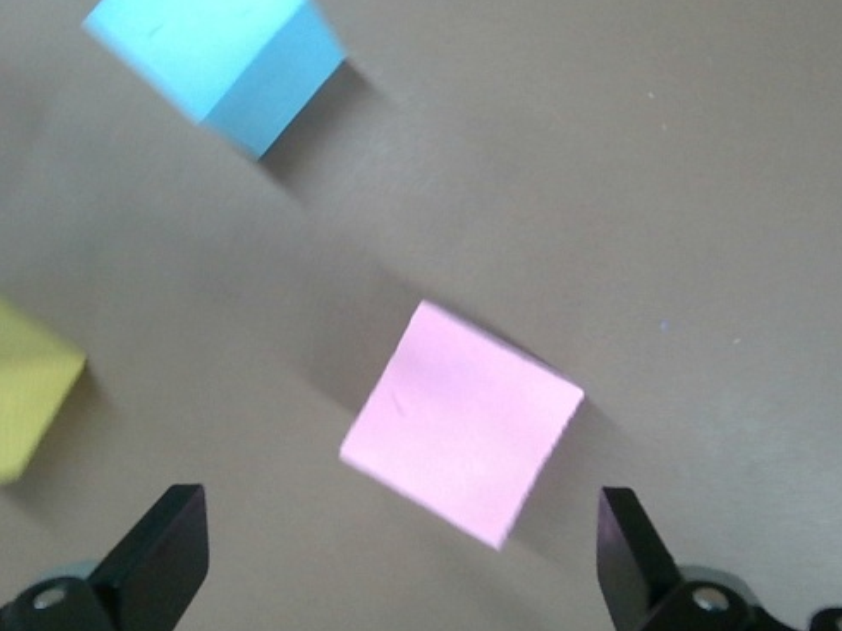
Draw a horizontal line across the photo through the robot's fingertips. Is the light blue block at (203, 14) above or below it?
Above

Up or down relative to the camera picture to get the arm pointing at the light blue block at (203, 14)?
up

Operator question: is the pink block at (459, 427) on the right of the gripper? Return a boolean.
True

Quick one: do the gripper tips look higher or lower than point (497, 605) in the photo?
Higher

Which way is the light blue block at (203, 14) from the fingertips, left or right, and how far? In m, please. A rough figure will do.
0.08 to the left

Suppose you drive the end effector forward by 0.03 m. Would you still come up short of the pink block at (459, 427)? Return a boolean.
True

